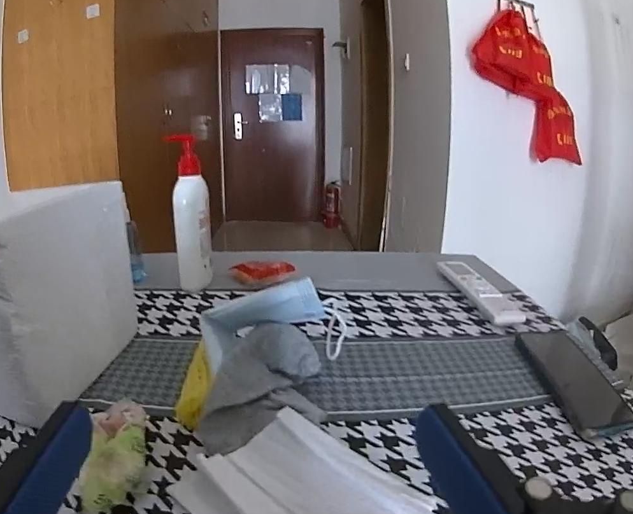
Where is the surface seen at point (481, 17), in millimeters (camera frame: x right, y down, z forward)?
(665, -918, 1195)

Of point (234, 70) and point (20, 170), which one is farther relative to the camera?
point (234, 70)

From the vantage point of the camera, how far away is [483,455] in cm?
7.9

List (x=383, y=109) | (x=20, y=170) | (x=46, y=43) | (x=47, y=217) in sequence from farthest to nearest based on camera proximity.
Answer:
(x=383, y=109)
(x=20, y=170)
(x=46, y=43)
(x=47, y=217)

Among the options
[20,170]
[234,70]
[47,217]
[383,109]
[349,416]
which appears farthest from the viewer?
[234,70]

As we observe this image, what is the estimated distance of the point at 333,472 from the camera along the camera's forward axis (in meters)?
0.204

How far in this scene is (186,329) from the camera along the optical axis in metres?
0.391

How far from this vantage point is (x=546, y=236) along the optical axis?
58.37 inches

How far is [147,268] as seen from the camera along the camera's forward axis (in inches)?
22.00

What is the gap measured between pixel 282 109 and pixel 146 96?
223.3 centimetres

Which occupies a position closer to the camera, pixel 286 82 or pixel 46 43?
pixel 46 43

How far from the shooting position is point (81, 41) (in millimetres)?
1191

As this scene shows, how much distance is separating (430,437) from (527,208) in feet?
5.276

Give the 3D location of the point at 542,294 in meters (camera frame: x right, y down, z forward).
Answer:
(1.047, 0.141, 1.569)

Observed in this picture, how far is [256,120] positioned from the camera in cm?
372.2

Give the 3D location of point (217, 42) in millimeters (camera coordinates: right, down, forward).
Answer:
(-883, -2143, 3356)

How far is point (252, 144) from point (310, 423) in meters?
3.820

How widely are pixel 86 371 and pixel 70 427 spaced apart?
239 mm

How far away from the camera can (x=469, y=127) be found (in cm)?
133.0

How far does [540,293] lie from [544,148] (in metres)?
0.646

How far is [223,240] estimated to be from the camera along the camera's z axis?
10.901ft

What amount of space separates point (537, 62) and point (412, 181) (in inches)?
33.47

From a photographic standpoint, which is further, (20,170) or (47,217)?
(20,170)
